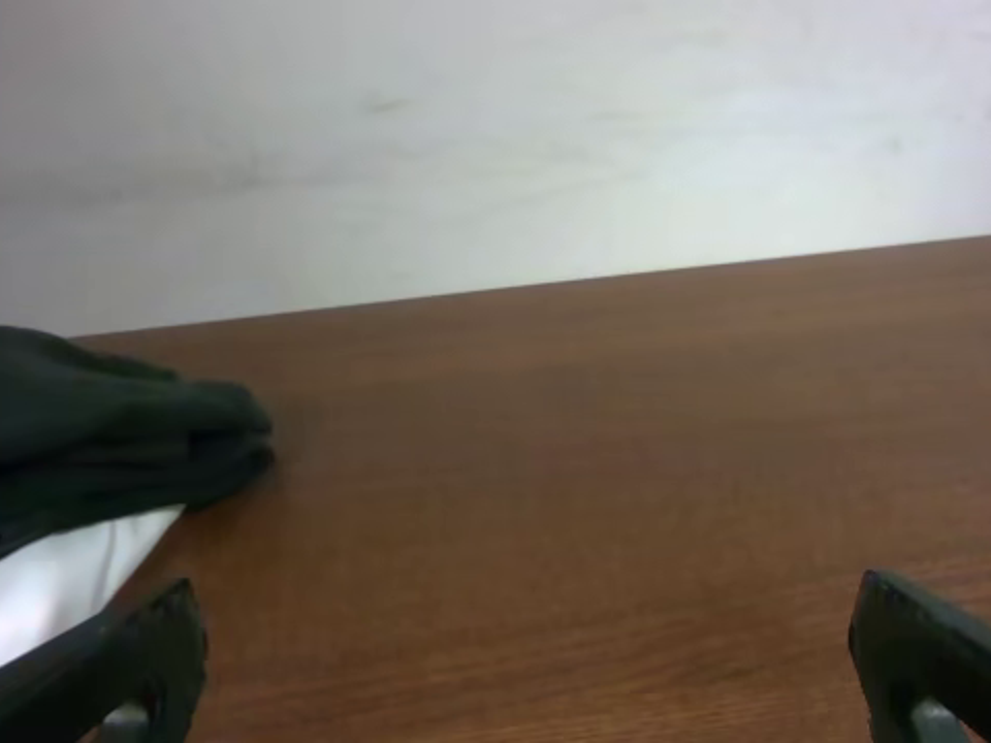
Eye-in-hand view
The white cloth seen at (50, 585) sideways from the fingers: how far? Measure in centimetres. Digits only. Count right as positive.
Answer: -20.6
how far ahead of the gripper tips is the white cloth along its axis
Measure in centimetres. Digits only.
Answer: 14.4
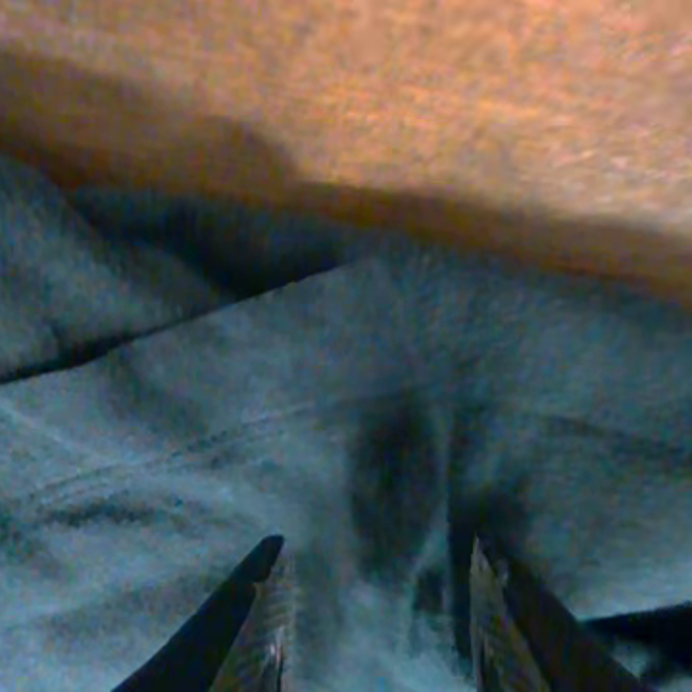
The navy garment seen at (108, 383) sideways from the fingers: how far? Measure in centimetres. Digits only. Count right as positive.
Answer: -5.0
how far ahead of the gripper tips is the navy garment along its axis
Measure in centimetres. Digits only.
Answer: 2.9
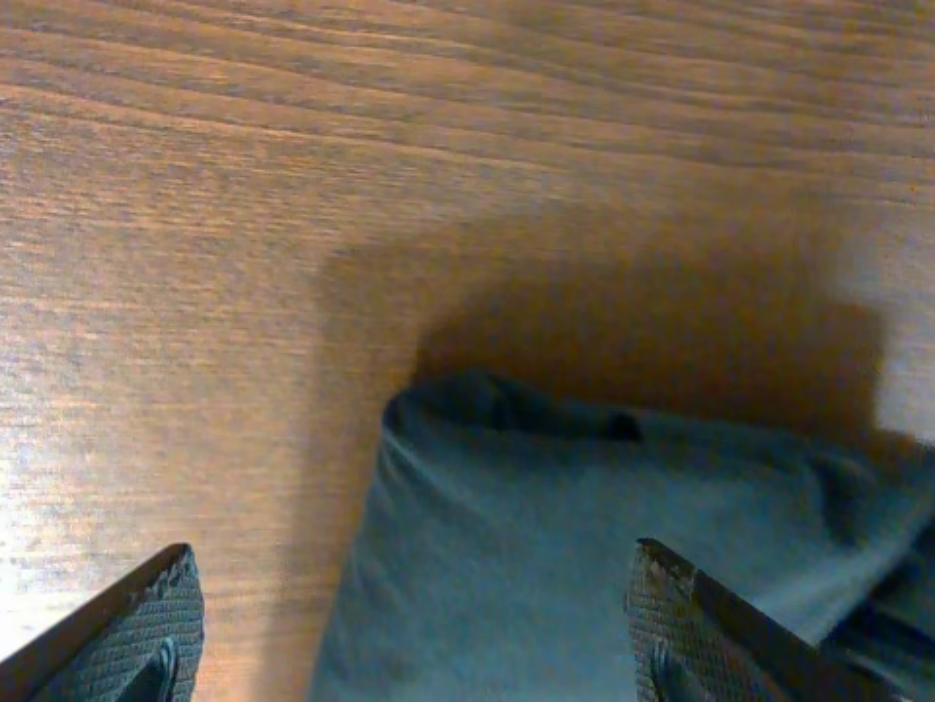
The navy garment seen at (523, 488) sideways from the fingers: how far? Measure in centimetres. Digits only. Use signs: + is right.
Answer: +2.8
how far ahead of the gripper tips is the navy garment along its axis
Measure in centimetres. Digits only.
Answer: 6.1
